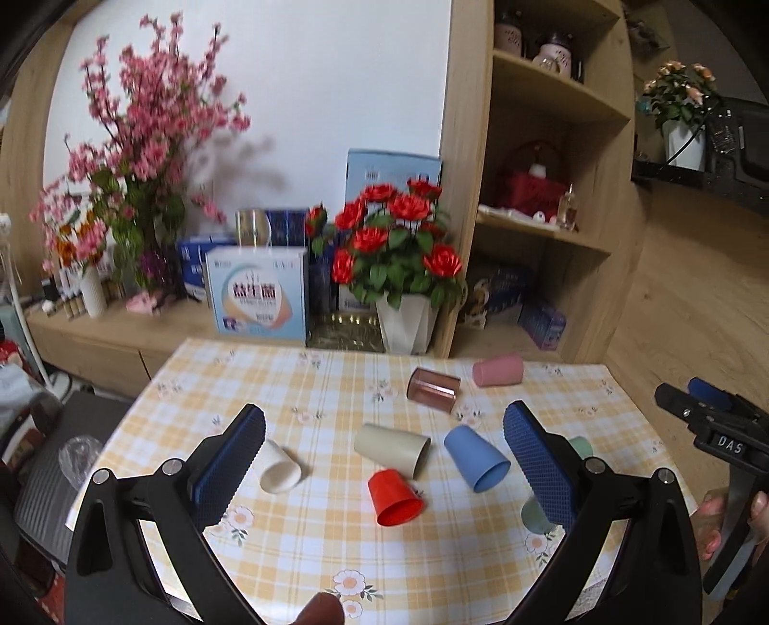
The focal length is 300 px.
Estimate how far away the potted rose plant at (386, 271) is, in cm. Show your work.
Physical size: about 23.5 cm
Edge pixels: (343, 284), (456, 252)
Size in the image = sqrt((456 - 343)^2 + (284 - 252)^2) = 117 px
Distance = focal length * physical size / size in the image = 300 * 23.5 / 117 = 60.3 cm
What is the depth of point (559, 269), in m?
0.83
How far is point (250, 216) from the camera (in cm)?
72.4
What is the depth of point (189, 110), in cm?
47.8
